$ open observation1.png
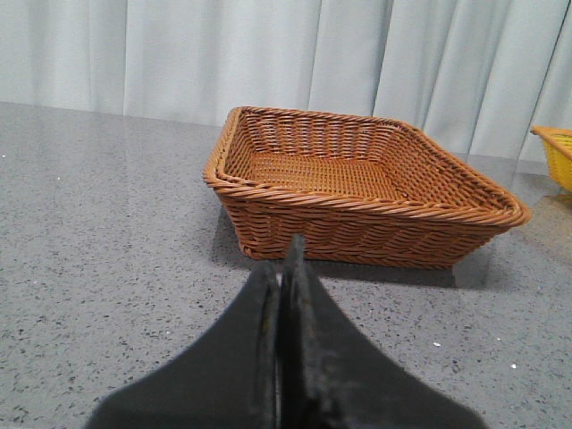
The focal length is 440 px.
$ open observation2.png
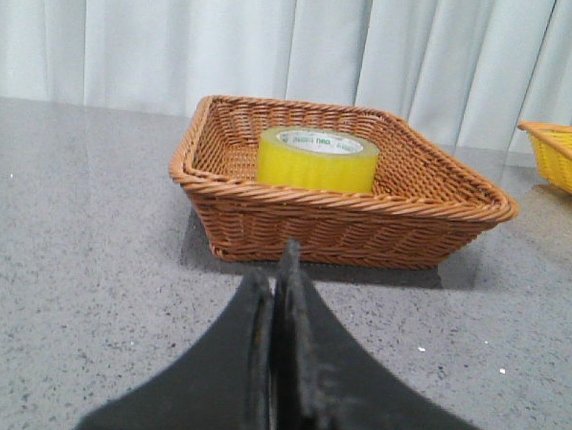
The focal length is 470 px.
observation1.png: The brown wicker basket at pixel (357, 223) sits 307 mm from the camera.
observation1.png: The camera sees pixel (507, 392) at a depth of 236 mm.
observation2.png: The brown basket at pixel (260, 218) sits 305 mm from the camera.
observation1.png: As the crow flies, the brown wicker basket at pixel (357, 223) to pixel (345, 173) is 251 mm.
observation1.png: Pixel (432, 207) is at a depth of 305 mm.
